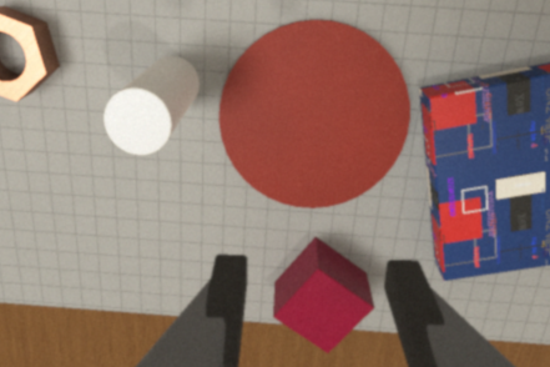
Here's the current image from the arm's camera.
<question>The box at (511, 167) — how far ahead of the fingertips along the approach axis?</question>
<answer>Along the tool axis, the box at (511, 167) sits beyond the tool tip by 0.166 meters.</answer>
<question>Gripper needs to face the cylinder. What's the shift across and up/down?</question>
<answer>Aligning the claw with the cylinder in the tool frame takes 0.060 meters left and 0.011 meters up.</answer>
<question>Is it a move to the right to line the TCP up with the box at (511, 167)?</question>
<answer>yep</answer>
<question>how far is the hand from the block at (322, 295) at the finger tips</question>
<answer>The Euclidean distance from the gripper fingertips to the block at (322, 295) is 0.183 meters.</answer>
<question>How far should I advance the hand so its fingertips are level with the coaster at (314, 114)?</question>
<answer>The forward offset of the coaster from the gripper's fingertips along the gripper's pointing direction is 0.187 meters.</answer>
